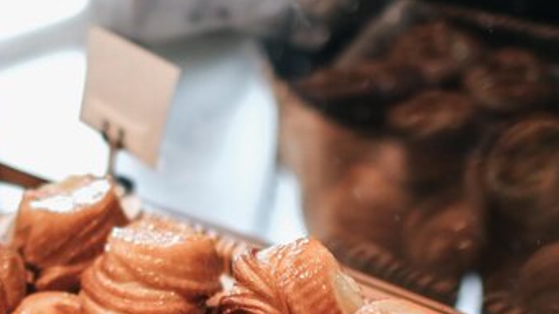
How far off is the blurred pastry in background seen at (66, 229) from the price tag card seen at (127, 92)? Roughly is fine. I get 13 cm.
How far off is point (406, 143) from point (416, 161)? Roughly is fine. I get 2 cm.
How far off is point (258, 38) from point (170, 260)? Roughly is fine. I get 49 cm.
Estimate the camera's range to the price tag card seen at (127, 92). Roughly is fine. 95 cm.
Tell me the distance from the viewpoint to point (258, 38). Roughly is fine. The depth is 125 cm.
